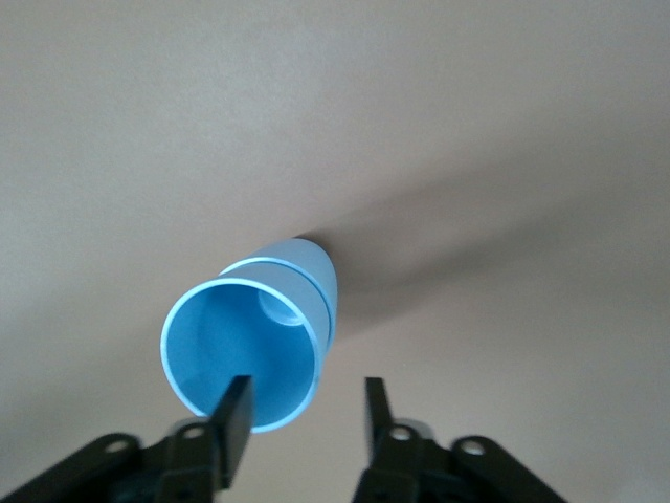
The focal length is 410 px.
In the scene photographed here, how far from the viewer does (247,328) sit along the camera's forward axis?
28.2cm

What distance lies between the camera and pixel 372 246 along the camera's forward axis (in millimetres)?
331

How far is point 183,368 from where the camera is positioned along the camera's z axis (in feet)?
0.66

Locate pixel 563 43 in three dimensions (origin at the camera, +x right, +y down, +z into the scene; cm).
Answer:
(15.8, -14.6, 27.9)

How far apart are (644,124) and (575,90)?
5.7 cm

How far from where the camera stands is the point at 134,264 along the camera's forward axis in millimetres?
349

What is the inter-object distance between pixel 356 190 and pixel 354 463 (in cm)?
26.7

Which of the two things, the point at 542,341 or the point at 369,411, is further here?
the point at 542,341

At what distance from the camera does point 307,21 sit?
0.939 feet

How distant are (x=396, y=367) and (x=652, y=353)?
0.22 metres

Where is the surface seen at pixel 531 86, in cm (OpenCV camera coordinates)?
(13.9, -12.0, 28.9)

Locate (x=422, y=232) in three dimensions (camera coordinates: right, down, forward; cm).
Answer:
(6.8, -1.7, 32.4)

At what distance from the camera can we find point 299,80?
0.30 metres

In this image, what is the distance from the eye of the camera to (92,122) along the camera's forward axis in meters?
0.32

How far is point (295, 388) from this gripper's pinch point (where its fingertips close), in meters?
0.06

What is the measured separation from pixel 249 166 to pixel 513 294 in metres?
0.24

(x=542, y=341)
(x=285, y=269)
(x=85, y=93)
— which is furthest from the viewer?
(x=542, y=341)

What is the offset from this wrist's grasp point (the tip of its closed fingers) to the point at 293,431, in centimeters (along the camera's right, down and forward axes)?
(-3.1, 11.1, 22.5)

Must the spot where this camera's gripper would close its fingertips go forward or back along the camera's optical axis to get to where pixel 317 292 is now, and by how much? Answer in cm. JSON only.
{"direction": "forward", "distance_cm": 6.4}

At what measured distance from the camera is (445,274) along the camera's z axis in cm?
33.3

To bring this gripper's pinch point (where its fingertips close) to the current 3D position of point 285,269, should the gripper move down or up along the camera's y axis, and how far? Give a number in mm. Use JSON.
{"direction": "up", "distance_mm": 51}

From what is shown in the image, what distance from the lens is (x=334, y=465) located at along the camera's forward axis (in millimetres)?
397

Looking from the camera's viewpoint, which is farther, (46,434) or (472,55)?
(46,434)

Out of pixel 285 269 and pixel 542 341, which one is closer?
pixel 285 269

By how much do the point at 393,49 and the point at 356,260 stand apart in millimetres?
160

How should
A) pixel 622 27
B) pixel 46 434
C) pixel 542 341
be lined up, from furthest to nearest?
pixel 46 434
pixel 542 341
pixel 622 27

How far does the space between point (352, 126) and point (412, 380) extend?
226 mm
